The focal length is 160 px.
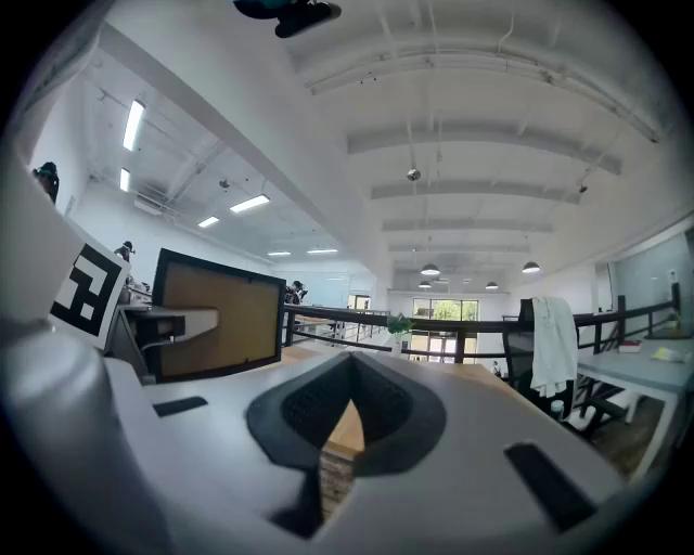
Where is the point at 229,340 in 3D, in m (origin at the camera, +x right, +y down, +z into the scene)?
(-0.152, 0.086, 0.169)

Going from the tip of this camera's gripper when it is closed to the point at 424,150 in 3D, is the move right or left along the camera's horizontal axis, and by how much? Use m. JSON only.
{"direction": "right", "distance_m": 1.281}

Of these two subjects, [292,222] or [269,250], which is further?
[269,250]

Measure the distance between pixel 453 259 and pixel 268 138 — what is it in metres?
6.710

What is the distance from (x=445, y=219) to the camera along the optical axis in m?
4.349

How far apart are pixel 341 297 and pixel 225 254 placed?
494.6 centimetres

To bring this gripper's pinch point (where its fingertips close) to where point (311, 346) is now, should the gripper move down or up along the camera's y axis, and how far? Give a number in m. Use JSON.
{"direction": "down", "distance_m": 0.475}

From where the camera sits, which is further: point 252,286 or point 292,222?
point 292,222

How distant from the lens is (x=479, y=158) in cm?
212.2

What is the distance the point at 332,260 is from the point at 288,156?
5153mm

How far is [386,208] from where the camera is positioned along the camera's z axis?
4.168 meters

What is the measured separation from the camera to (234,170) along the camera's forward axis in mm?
2810

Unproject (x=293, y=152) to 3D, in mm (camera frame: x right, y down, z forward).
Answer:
(-587, -1239, 1408)

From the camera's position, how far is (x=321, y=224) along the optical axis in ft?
7.628

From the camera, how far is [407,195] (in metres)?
3.481

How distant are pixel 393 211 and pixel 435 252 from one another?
2.366m

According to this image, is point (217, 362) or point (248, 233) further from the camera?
point (248, 233)

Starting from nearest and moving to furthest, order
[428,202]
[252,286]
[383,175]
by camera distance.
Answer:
[252,286], [383,175], [428,202]

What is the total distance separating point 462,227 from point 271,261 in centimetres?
739.1

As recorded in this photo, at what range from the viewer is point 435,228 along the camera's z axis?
444.1cm

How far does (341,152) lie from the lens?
7.714 feet

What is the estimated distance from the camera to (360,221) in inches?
133.12

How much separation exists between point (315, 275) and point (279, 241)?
6.916ft

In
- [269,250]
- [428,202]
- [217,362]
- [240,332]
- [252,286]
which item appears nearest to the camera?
[217,362]

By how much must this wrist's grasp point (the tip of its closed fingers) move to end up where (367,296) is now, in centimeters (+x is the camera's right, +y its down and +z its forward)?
(62.2, 82.6, 587.5)

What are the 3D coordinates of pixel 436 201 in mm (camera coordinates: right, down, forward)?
(2109, -1762, 3560)

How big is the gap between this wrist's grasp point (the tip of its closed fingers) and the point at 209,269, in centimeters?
17.3
